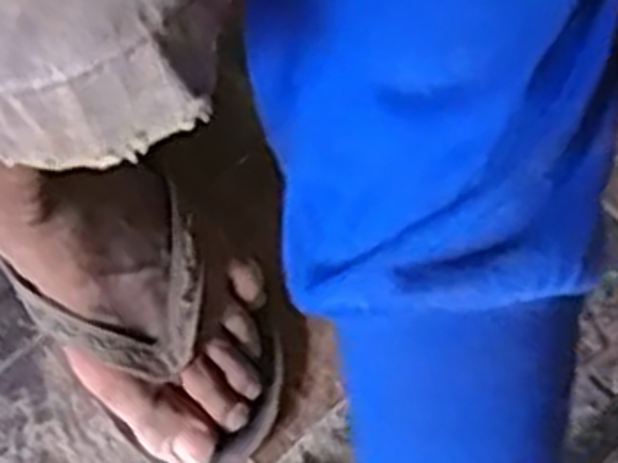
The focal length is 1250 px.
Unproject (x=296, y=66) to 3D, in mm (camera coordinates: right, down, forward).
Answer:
(-4, -41, 317)

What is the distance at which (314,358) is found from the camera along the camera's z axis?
673mm

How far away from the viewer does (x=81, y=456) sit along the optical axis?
63.8cm

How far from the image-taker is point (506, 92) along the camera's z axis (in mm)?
291

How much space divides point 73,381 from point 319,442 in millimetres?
133

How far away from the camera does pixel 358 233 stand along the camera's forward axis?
0.309m

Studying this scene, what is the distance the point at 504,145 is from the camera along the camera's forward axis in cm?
29.3

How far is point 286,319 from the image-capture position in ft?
2.182

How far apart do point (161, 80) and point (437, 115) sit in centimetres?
6.7

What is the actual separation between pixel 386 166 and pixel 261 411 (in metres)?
0.368

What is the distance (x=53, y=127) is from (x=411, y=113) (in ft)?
0.267

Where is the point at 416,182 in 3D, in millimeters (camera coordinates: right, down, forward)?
(24, -11, 294)

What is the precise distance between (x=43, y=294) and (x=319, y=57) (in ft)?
1.087

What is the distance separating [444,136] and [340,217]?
3.5 cm

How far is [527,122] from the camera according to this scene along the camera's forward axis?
11.55 inches

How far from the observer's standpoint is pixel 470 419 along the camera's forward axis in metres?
0.304

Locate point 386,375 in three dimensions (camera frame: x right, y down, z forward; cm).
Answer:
(1.8, 3.5, 30.2)

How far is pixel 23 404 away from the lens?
0.640 m
